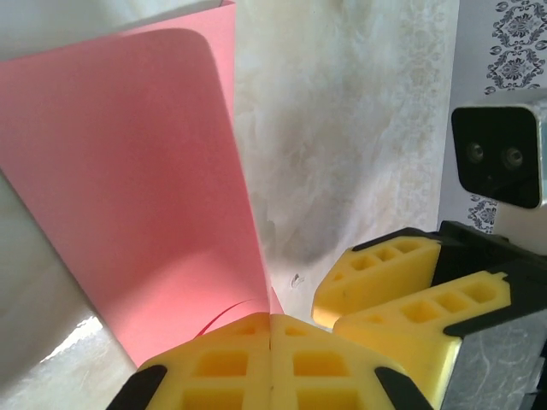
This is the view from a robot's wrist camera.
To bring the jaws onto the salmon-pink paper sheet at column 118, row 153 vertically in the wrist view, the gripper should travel 4.5 centimeters up.
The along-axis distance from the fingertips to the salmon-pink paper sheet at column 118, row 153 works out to 1.8 centimeters.
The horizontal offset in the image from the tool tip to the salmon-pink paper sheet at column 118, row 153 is 4.1 centimeters to the left.
